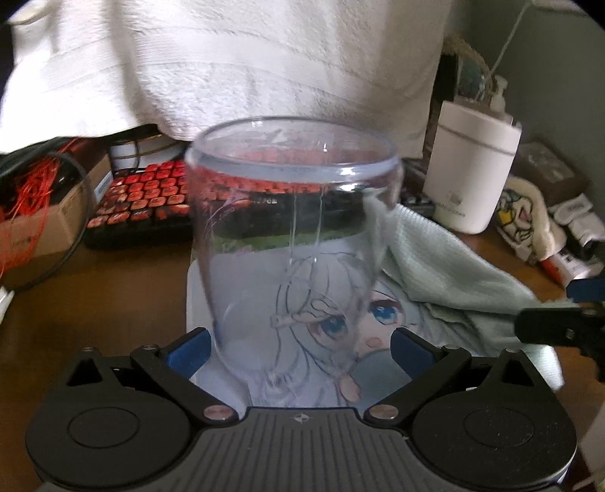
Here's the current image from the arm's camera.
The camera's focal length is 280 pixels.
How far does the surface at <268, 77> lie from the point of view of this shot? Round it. 27 cm.
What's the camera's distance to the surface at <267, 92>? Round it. 29 cm.
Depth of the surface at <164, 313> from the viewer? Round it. 17 cm.
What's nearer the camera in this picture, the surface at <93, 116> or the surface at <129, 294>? The surface at <129, 294>.
